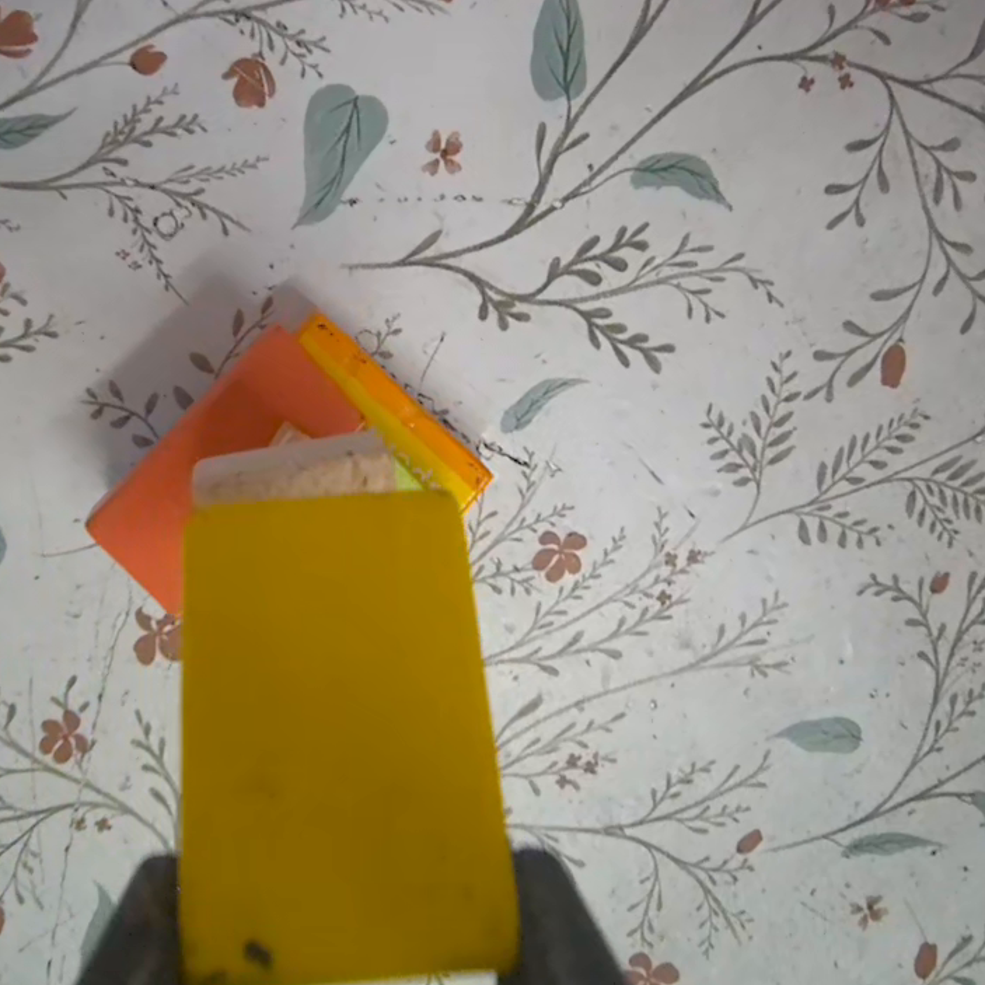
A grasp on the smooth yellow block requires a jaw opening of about 0.029 meters.
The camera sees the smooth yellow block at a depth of 0.083 meters.
